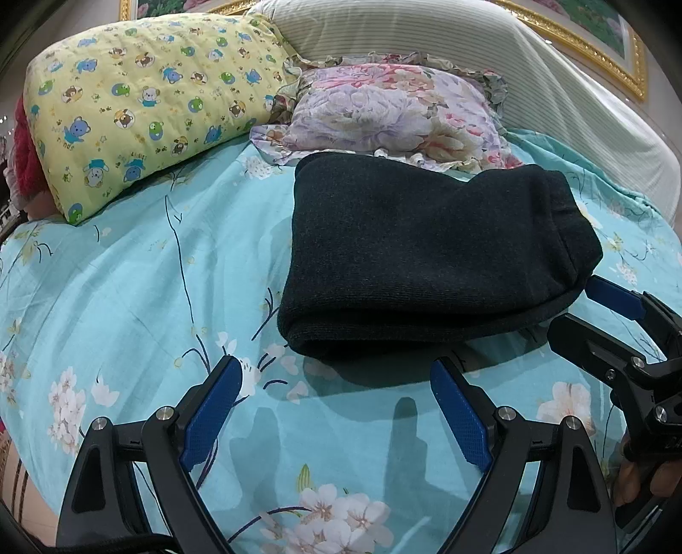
> Estimate how far from the lens the bed seen at x=128, y=298 is. Roughly is fine. Write numbers in words.
One hundred sixty-six millimetres.
> Distance of the point at x=221, y=315 from the lens? Roughly is fine. Write numbers in words.
One hundred sixty-eight millimetres.
> Depth of the point at x=318, y=200 from the viewer? Roughly is fine. Write numbers in words.
One hundred forty-five millimetres.
> What's the depth of the point at x=547, y=387 in this frame? Roughly is fine. Write numbers in words.
One hundred twenty-four millimetres.
> Is it the point at x=347, y=198 or the point at x=335, y=127 that's farther from the camera?
The point at x=335, y=127.
